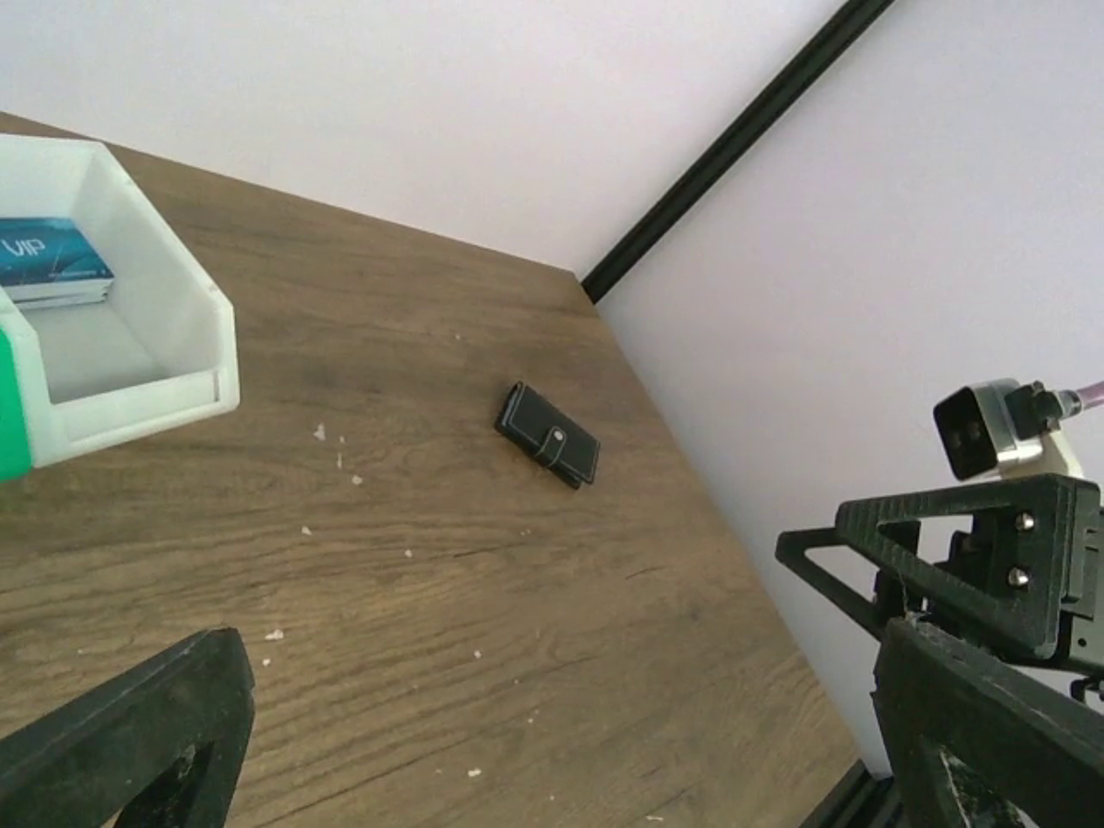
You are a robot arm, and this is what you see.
[request] Length of the card holder (longest side) (inches)? Leave out the unit.
[reply] 4.4
[request] Depth estimate for the card holder, please. [inches] Leave out the unit.
[reply] 25.7
